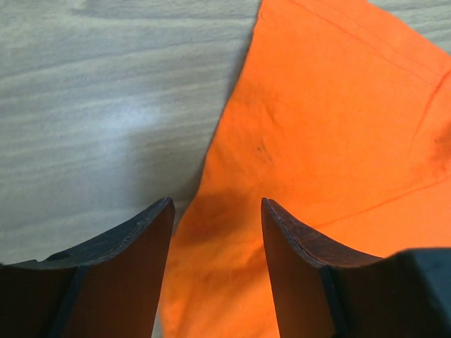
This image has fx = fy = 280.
Measured sideways from the fingers, the position of the orange t-shirt at pixel (338,127) is 8 centimeters to the right.
Along the gripper's pointing direction, the orange t-shirt at pixel (338,127) lies ahead of the fingertips by 5 centimeters.
